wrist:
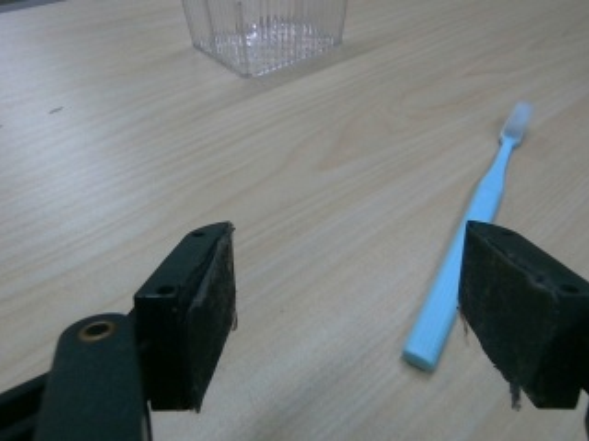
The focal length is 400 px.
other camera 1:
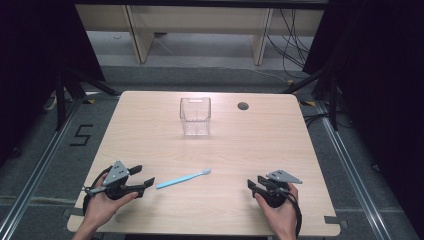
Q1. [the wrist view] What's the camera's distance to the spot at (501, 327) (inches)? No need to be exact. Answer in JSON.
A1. {"value_in": 3}

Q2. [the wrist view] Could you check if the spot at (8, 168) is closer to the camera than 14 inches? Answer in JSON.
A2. {"value": true}

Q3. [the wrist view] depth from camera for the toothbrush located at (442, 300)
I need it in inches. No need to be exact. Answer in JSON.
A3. {"value_in": 6}

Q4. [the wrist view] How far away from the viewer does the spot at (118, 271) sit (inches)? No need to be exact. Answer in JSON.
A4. {"value_in": 7}

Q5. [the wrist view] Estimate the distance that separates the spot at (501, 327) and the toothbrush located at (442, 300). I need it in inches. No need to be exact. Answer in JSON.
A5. {"value_in": 3}

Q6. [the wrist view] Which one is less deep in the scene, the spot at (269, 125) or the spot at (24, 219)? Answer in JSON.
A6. {"value": "spot at (24, 219)"}

